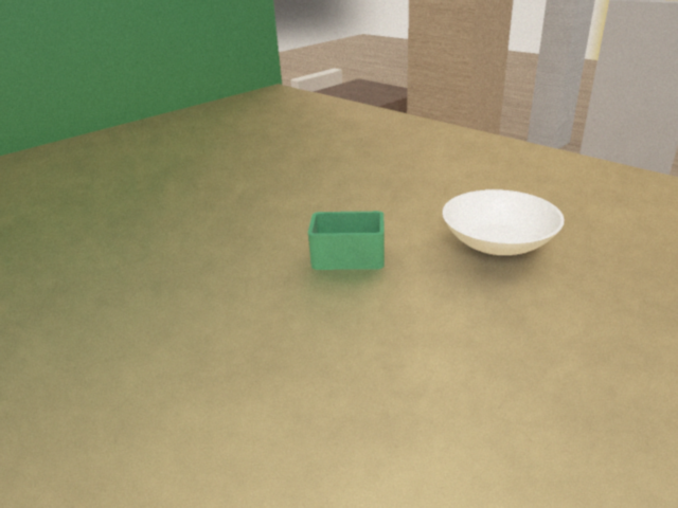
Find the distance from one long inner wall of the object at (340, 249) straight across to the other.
approx. 5 centimetres
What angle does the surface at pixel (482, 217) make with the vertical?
approx. 52°
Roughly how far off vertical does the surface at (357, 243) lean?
approx. 0°
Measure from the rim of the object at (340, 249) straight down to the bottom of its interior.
approx. 4 centimetres
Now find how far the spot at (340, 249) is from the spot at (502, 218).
approx. 22 centimetres
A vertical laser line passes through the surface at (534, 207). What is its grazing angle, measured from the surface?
approx. 33°
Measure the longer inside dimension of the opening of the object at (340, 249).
approx. 7 centimetres
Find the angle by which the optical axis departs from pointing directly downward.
approx. 59°
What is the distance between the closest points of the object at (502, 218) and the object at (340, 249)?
approx. 7 centimetres
